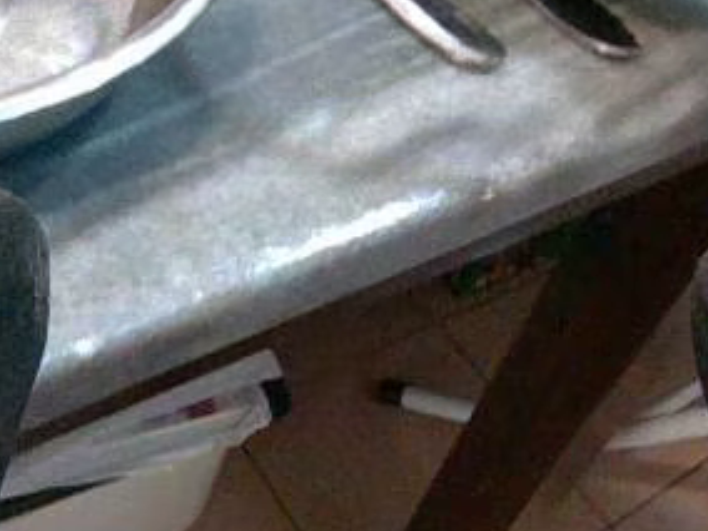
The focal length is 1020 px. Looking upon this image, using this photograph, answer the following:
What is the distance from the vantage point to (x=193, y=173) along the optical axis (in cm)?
19.3

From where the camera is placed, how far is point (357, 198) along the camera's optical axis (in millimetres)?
199

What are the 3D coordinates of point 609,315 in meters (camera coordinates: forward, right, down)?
(0.506, 0.124, 0.024)

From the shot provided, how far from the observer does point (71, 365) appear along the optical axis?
164mm

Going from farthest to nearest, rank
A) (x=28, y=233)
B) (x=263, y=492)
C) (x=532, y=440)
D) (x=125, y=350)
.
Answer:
(x=263, y=492), (x=532, y=440), (x=125, y=350), (x=28, y=233)

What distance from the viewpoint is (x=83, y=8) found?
211 mm

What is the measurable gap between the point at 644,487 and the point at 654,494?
0.45 inches

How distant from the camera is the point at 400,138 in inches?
8.40

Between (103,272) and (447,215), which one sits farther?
(447,215)

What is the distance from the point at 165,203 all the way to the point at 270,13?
6.6cm

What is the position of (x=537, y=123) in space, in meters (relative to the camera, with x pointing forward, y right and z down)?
(0.227, 0.041, -0.032)

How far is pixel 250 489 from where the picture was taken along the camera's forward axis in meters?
0.94

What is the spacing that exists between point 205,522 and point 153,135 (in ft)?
2.50

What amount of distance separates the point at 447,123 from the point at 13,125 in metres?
0.10

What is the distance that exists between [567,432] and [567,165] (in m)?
0.36

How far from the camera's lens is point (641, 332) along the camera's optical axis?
493 millimetres

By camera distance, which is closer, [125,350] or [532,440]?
[125,350]

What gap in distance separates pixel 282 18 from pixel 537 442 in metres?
0.41

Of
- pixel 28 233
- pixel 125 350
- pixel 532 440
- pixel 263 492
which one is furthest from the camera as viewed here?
pixel 263 492

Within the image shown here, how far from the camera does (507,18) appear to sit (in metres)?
0.25

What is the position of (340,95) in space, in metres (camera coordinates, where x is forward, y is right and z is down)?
(0.218, -0.003, -0.037)

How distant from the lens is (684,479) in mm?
1062
